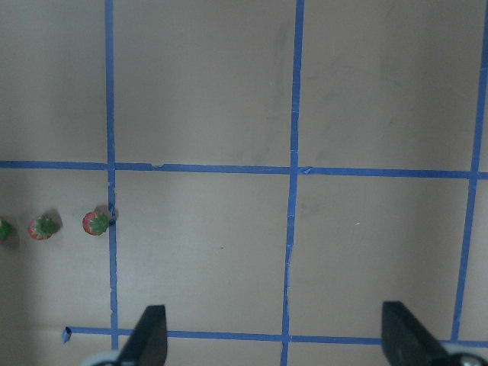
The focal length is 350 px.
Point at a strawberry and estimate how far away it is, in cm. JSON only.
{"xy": [95, 221], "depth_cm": 45.3}
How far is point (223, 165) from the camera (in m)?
0.468
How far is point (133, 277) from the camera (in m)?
0.491
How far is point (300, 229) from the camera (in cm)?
47.6
